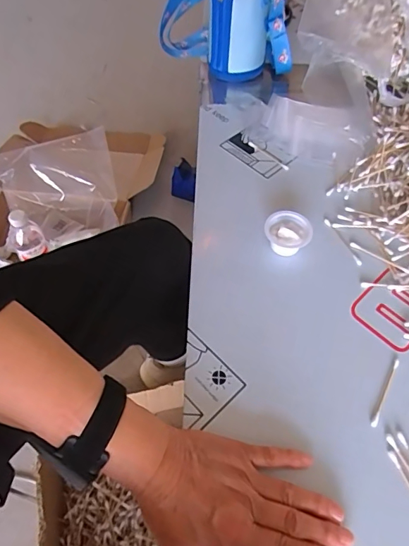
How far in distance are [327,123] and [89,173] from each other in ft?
2.05

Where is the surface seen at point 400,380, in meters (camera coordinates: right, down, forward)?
(0.190, 0.103, 0.434)

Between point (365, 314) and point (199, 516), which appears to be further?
point (365, 314)

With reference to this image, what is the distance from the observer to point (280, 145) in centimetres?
61.4

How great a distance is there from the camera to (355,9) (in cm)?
61.9

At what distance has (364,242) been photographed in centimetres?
52.4

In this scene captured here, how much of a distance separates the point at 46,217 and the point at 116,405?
2.697 feet

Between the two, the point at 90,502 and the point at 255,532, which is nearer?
the point at 255,532

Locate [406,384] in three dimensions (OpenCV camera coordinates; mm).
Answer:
(195, 106, 432)

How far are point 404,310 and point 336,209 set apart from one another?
14.9 cm

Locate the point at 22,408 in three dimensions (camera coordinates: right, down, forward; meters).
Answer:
(-0.126, 0.094, 0.318)

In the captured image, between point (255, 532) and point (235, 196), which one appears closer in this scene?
point (255, 532)

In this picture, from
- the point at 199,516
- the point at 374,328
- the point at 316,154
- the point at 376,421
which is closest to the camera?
the point at 199,516

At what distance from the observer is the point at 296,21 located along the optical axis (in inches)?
31.93

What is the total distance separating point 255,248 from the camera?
52.7cm

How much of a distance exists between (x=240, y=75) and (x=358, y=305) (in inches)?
17.07

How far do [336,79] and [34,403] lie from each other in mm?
609

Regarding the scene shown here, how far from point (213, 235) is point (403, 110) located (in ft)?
1.11

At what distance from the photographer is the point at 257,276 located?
50.6cm

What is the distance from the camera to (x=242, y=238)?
1.767ft

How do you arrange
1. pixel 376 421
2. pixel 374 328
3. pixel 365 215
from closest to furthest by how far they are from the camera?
pixel 376 421 → pixel 374 328 → pixel 365 215

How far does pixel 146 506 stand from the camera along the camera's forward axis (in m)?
0.35

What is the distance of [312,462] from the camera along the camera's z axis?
15.45 inches
